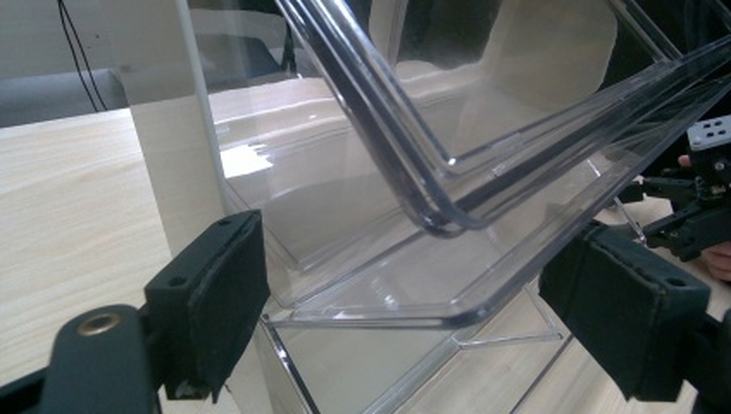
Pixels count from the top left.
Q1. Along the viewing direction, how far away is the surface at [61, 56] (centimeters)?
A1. About 128.4 centimeters

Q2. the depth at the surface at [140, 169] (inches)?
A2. About 13.6 inches

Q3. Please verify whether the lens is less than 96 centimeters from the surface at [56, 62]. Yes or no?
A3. No

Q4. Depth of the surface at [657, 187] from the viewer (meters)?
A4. About 0.371 meters

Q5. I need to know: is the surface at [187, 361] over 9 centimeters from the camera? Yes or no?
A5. No

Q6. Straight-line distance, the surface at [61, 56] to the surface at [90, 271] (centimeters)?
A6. About 145.2 centimeters

